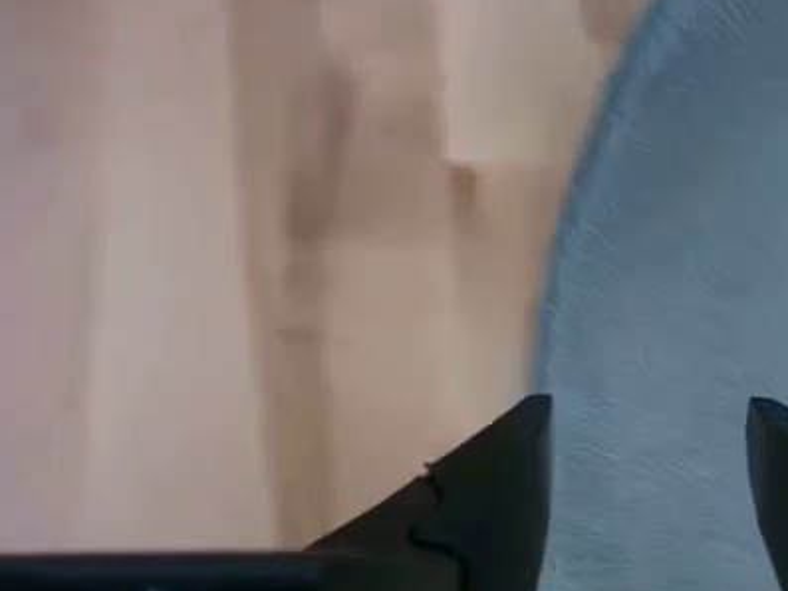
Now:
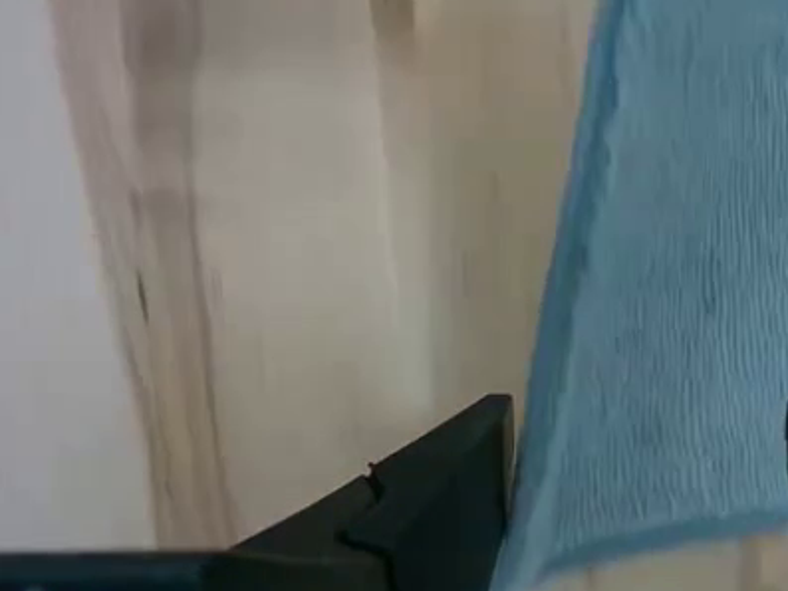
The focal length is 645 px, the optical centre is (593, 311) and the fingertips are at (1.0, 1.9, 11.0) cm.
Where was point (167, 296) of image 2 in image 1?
[302, 410]
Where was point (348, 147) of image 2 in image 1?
[427, 296]
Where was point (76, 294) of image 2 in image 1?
[240, 408]
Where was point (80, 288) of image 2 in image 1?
[243, 404]
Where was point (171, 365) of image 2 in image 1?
[301, 468]
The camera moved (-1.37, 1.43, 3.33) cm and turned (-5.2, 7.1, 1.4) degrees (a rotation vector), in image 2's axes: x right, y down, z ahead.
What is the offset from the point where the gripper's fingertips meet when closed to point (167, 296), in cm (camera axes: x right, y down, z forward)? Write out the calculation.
Same point in image 1: (302, 410)
Lens distortion: small
Corrected for the turn = (302, 410) rotated by (5.2, -7.1, -1.4) degrees = (205, 364)
Disparity in y = 364 − 296 = 68 px
Pixels from centre = 364 − 311 = 53 px
Depth = (focal length × move down − pixels from centre × move ahead) ÷ disparity = (645 × 1.43 − 53 × 3.33) ÷ 68 = (922.35 − 176.49) ÷ 68 = 745.86 ÷ 68 = 11.0 cm
Right of the camera = (x − centre x) × depth ÷ focal length = (167 − 593) × 11.0 ÷ 645 = -7.3 cm
Down from the camera = (y − centre y) × depth ÷ focal length = (296 − 311) × 11.0 ÷ 645 = -0.3 cm
Offset = (right, down, depth) − fingertips = (-7.3, -0.3, 11.0) − (1.0, 1.9, 11.0) = (-8.3, -2.2, 0.0) cm
Is that point where the fingertips would close? no
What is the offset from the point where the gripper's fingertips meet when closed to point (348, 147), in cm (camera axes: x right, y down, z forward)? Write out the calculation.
Same point in image 1: (427, 296)
Lens distortion: small
Corrected for the turn = (427, 296) rotated by (5.2, -7.1, -1.4) degrees = (336, 241)
Disparity in y = 241 − 147 = 94 px
Pixels from centre = 241 − 311 = -70 px
Depth = (focal length × move down − pixels from centre × move ahead) ÷ disparity = (645 × 1.43 − (-70) × 3.33) ÷ 94 = (922.35 − (-233.1)) ÷ 94 = 1155.45 ÷ 94 = 12.3 cm
Right of the camera = (x − centre x) × depth ÷ focal length = (348 − 593) × 12.3 ÷ 645 = -4.7 cm
Down from the camera = (y − centre y) × depth ÷ focal length = (147 − 311) × 12.3 ÷ 645 = -3.1 cm
Offset = (right, down, depth) − fingertips = (-4.7, -3.1, 12.3) − (1.0, 1.9, 11.0) = (-5.7, -5.0, 1.3) cm
Is that point where the fingertips would close? no
